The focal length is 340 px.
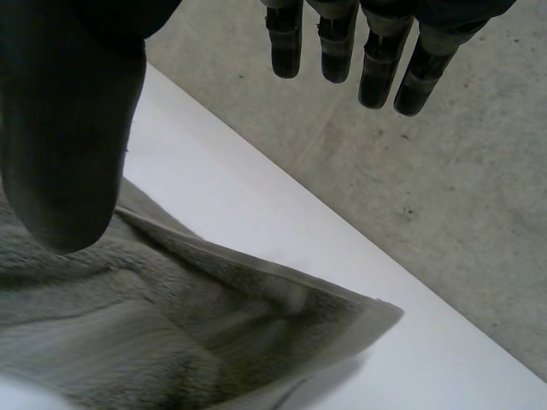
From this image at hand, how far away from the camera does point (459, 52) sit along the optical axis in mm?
478

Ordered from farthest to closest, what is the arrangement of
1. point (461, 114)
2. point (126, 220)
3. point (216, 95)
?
1. point (216, 95)
2. point (461, 114)
3. point (126, 220)

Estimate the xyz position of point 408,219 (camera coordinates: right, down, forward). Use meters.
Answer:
(0.218, 0.028, 0.530)

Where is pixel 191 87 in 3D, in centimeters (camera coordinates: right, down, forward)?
(-18.0, -26.1, 76.3)

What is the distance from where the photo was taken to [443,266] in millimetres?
507

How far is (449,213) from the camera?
0.499 metres

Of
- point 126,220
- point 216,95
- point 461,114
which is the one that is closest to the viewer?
point 126,220

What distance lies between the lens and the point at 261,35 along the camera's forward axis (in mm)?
655

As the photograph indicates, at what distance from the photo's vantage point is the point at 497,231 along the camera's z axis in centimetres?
46.7

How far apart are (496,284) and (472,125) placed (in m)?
0.228

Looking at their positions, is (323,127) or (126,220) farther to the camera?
(323,127)

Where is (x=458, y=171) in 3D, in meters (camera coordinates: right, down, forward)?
(0.275, -0.045, 0.489)

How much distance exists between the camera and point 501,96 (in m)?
0.455

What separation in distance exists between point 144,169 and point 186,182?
0.183ft

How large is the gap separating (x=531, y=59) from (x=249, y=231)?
0.429 metres

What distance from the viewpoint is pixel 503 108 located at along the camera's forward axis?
1.492 ft

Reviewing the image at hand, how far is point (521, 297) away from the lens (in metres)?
0.457

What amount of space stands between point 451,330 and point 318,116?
393mm

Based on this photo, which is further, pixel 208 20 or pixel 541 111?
pixel 208 20

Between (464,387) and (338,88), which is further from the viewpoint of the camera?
(338,88)

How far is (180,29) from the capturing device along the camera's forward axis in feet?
2.530

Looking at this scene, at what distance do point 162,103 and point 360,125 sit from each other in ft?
1.182

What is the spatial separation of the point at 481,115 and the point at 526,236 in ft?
0.576
